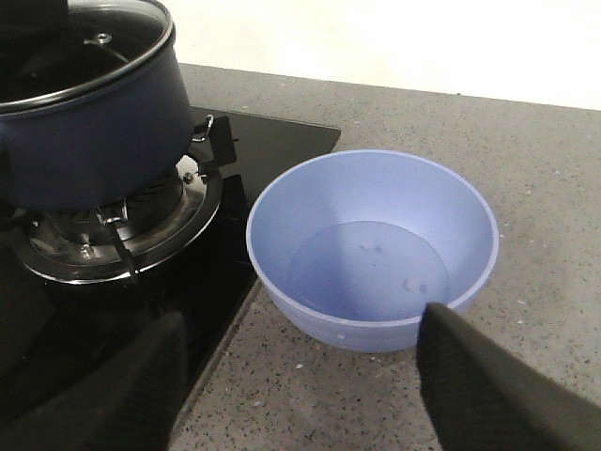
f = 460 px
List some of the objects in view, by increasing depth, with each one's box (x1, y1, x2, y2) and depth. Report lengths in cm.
1. dark blue cooking pot: [0, 0, 193, 211], 27.6 cm
2. black gas stove: [0, 108, 340, 428], 31.9 cm
3. blue plastic bowl: [246, 150, 499, 352], 33.7 cm

